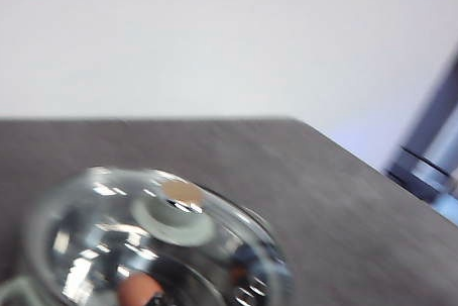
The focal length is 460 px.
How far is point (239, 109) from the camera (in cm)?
109.5
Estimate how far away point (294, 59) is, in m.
1.07
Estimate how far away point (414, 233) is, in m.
0.84
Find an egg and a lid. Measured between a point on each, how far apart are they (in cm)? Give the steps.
Egg: at (138, 288), depth ≈ 43.8 cm
Lid: at (111, 224), depth ≈ 44.9 cm
Difference across the image ≈ 6.7 cm
Depth difference = 44.9 - 43.8 = 1.1 cm
Distance = √(difference across the image² + depth difference²) = √(6.7² + 1.1²) = 6.8 cm
